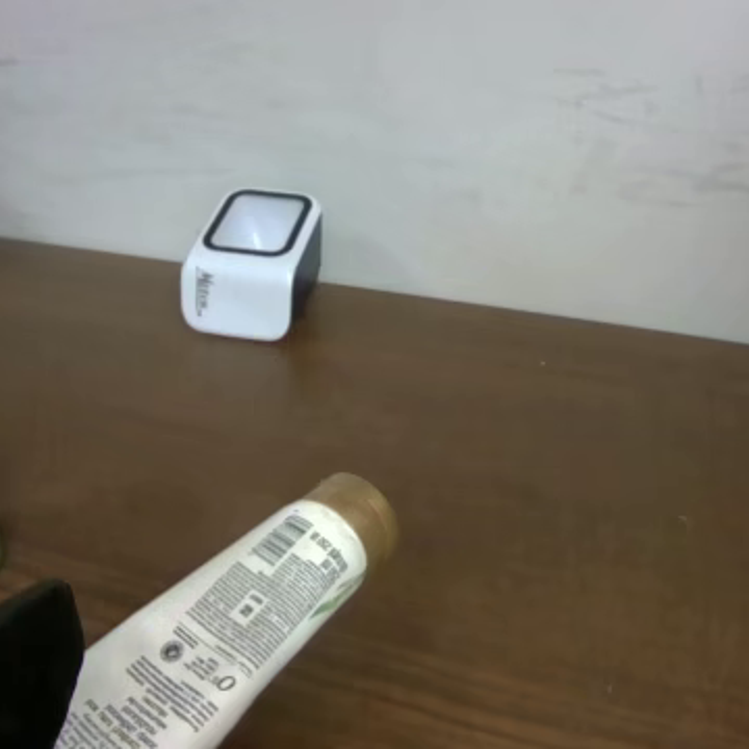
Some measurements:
Tell me how far the end effector's fingertips are from the tube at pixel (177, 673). Answer: 17.9 centimetres
